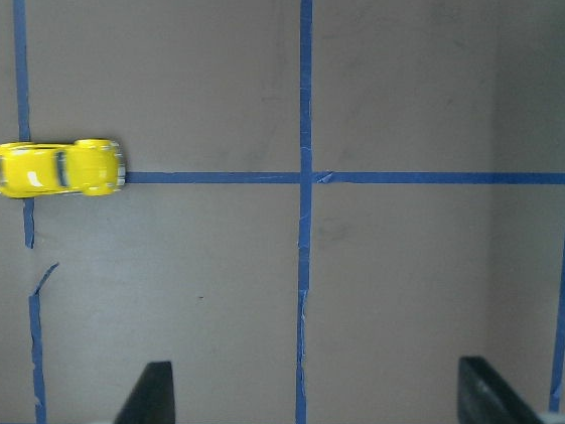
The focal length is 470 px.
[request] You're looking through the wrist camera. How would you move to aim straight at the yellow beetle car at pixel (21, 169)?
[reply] 22.5 centimetres left and 5.8 centimetres up.
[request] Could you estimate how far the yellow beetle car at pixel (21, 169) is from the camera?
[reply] Roughly 38.7 centimetres.
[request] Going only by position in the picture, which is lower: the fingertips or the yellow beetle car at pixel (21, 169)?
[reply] The fingertips.
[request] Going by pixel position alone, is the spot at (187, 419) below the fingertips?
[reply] Yes.
